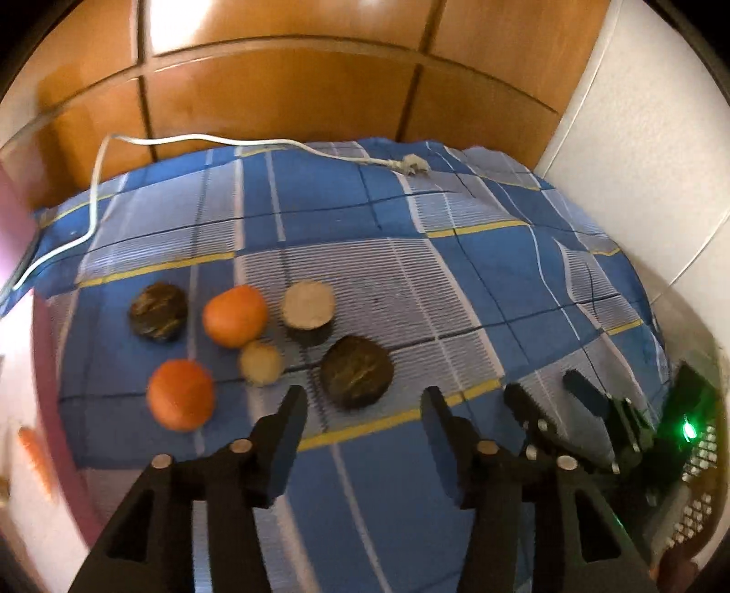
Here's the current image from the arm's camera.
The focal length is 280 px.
The distance separating the plug at (411, 164) and the point at (510, 179) is roughly 0.233 m.
From where the picture was taken, the plug at (411, 164) is about 0.300 m away.
Between the small brownish kiwi at (261, 364) and the blue checked bedsheet at (479, 274), the object deeper in the scene is the blue checked bedsheet.
